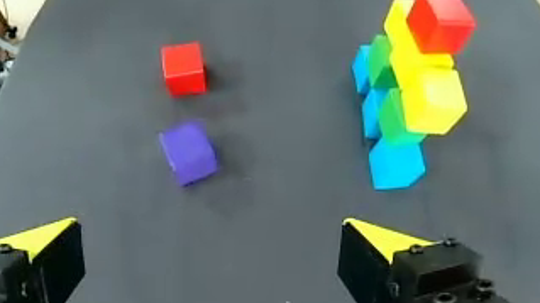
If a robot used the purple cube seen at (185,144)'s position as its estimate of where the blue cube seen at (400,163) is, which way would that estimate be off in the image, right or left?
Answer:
left
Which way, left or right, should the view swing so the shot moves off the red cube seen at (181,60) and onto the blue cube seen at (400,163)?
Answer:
right
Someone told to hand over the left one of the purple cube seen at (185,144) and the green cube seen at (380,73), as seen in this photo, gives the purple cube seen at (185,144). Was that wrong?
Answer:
no
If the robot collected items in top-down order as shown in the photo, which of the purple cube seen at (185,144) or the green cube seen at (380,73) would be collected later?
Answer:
the purple cube
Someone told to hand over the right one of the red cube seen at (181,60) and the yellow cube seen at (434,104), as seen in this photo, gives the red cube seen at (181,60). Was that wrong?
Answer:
yes
